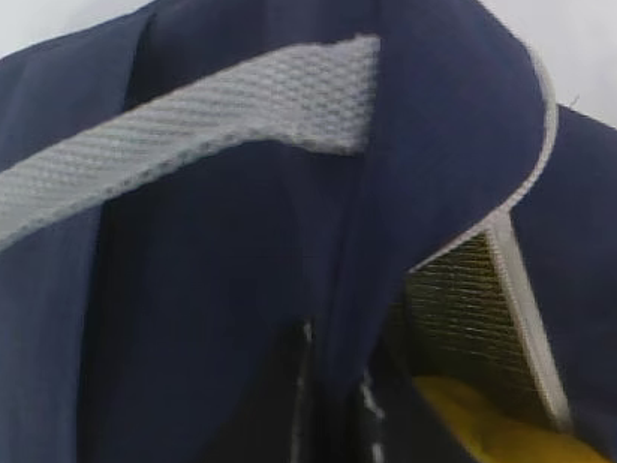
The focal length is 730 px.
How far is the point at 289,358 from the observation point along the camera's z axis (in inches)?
4.06

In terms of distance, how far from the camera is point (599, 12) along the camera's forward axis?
0.48 m

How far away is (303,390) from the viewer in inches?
3.73

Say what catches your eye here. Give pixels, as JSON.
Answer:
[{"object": "navy fabric", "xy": [334, 448]}]

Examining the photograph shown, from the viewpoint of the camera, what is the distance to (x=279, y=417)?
0.09 metres

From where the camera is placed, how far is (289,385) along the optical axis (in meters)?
0.10

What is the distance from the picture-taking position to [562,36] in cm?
46.3
